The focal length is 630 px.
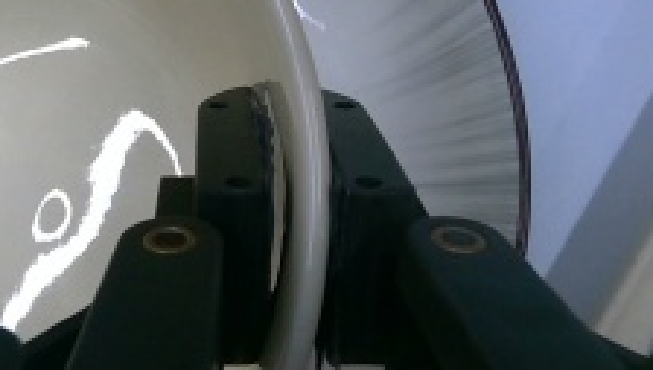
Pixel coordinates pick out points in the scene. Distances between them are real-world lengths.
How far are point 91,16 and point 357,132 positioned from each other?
0.229ft

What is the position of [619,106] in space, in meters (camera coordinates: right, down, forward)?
(0.060, -0.017, 0.141)

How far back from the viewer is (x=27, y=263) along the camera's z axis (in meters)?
0.133

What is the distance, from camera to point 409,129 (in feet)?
0.461

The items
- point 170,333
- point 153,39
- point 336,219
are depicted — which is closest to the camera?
point 170,333

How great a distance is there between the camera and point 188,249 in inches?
2.94

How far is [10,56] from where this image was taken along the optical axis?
0.134 m

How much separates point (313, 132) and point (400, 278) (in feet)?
0.071

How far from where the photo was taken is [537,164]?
14.1 centimetres

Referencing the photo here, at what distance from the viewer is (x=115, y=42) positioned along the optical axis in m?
0.129

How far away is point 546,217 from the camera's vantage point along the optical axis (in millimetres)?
140

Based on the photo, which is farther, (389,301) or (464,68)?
(464,68)

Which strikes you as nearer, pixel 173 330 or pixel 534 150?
pixel 173 330

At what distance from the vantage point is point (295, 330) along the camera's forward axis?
0.082m

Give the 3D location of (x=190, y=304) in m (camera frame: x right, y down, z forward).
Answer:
(-0.014, 0.012, 0.064)

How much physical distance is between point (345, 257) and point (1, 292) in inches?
3.62

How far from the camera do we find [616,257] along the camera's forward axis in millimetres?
130

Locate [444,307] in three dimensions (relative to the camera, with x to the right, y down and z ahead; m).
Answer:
(0.012, 0.012, 0.067)

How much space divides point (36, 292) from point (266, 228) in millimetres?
78

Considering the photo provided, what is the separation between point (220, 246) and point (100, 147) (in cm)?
7.0

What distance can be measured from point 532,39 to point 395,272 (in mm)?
81

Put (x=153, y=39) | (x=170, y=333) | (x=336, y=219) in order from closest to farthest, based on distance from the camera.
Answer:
(x=170, y=333) → (x=336, y=219) → (x=153, y=39)

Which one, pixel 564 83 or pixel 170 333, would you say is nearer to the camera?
pixel 170 333
